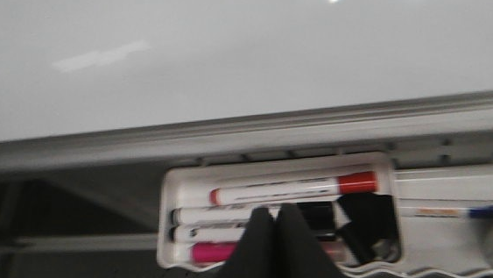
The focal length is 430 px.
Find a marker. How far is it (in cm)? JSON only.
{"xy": [358, 182], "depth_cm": 34.9}
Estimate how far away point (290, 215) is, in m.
0.105
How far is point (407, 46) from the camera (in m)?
0.187
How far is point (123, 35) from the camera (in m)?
0.210
